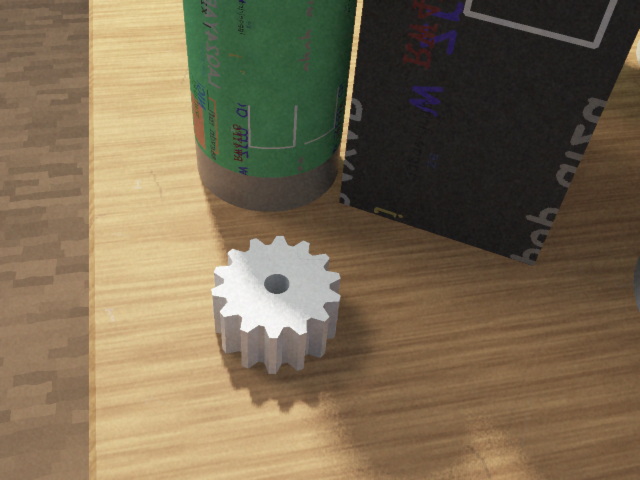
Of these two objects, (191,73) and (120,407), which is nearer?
(120,407)

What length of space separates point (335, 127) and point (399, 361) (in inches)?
2.89

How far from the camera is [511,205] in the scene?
8.05 inches

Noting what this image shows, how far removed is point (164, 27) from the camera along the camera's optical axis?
11.58 inches

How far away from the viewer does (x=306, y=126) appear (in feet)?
0.672

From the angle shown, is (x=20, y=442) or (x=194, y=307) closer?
(x=194, y=307)

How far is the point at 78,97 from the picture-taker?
1266 mm

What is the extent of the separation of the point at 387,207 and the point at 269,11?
75mm

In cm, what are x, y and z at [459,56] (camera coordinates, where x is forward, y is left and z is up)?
(17.8, -3.5, 4.6)

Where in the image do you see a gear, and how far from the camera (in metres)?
[275,316], 0.179 metres

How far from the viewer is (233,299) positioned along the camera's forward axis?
7.15 inches

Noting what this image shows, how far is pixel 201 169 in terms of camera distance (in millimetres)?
230

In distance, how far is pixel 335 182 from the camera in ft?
0.781

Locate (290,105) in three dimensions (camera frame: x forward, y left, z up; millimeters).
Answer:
(197, 8, 37)

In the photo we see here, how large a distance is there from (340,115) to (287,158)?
0.85 inches

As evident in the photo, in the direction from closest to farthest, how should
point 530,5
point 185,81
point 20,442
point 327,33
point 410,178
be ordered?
point 530,5, point 327,33, point 410,178, point 185,81, point 20,442

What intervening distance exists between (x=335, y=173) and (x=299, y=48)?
60 millimetres

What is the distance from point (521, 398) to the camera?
18.7 cm
